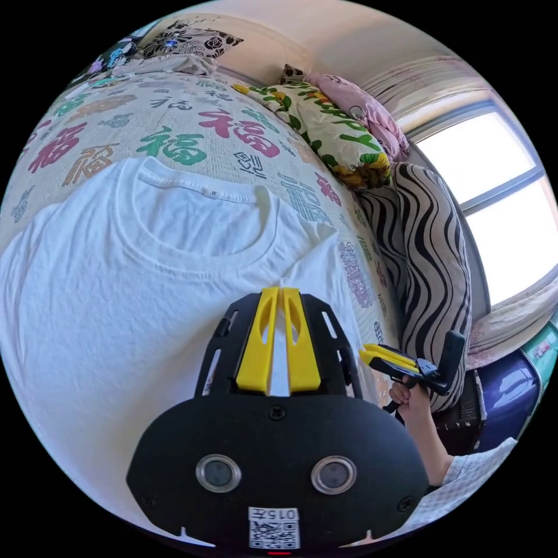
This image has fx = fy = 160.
Q: Which is nearer to us in this shot, the spot at pixel column 276, row 253 or the spot at pixel column 373, row 222?
A: the spot at pixel column 276, row 253
Q: How much farther than the spot at pixel column 300, row 253 is the spot at pixel column 319, row 227 from the camera in mm?
A: approximately 77 millimetres
Q: The spot at pixel column 269, row 183 and the spot at pixel column 316, row 200: which one is nearer to the camera?
A: the spot at pixel column 269, row 183
Q: Please give distance of the spot at pixel column 316, row 200 from the spot at pixel column 418, row 268. [mm]
A: approximately 454 millimetres
Q: What's the z-distance of the spot at pixel column 418, row 268 from the camera in mm?
A: approximately 483 millimetres
